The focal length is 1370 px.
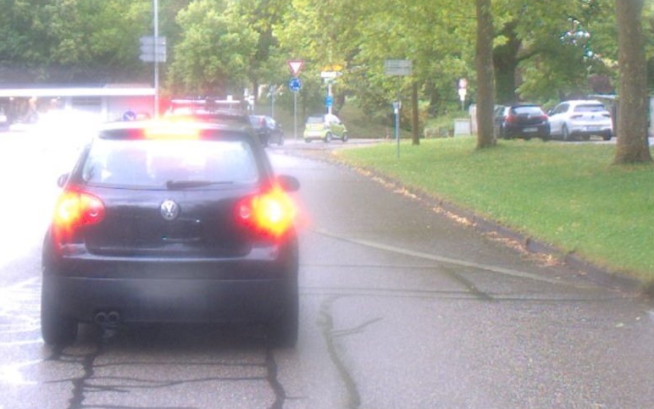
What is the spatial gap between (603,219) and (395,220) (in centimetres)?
416

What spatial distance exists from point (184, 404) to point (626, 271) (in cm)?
651

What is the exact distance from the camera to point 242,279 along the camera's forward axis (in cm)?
859

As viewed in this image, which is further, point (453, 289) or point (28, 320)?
point (453, 289)

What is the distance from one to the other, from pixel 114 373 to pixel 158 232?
34.5 inches

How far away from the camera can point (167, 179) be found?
8.80 metres

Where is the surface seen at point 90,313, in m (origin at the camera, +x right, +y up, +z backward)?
(-1.50, -0.66, -8.59)

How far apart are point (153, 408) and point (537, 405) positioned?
7.83ft

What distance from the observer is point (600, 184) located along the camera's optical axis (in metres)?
24.0

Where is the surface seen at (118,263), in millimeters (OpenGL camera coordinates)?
(-1295, -351, -8441)

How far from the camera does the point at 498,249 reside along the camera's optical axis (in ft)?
56.0

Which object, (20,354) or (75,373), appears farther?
(20,354)

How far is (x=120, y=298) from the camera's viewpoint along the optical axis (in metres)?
8.44

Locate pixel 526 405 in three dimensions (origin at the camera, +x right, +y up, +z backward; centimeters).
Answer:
(107, -103, -757)

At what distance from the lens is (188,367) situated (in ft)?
27.9

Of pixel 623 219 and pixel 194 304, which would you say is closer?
pixel 194 304

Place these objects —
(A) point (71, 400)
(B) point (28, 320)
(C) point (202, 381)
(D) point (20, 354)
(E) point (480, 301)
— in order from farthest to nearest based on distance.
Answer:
(E) point (480, 301) > (B) point (28, 320) > (D) point (20, 354) > (C) point (202, 381) > (A) point (71, 400)

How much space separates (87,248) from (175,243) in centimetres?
58

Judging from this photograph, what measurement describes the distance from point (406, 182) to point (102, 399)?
77.3 ft

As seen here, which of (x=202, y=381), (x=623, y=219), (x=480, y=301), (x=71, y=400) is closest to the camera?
(x=71, y=400)

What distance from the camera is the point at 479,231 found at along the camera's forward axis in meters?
19.7

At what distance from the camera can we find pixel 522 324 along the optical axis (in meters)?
10.6

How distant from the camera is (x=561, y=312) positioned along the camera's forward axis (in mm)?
11509
